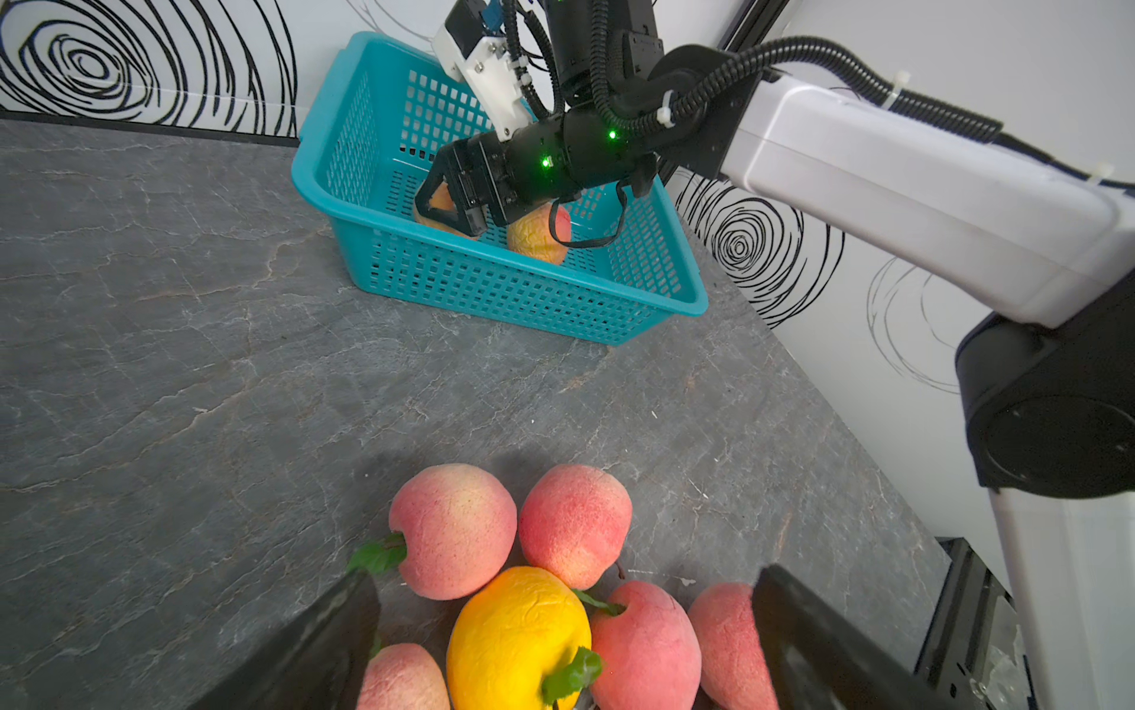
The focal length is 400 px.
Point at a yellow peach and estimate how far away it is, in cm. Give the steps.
Position in the image: (516, 633)
Edges: (450, 637), (591, 637)
Apparent span = 591 − 450 = 141 px
Physical span ≈ 7.6 cm
Distance = focal length × physical span / apparent span = 400 × 7.6 / 141 = 21.6 cm
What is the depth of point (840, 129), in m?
0.206
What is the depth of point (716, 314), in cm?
59.9
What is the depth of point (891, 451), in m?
0.600
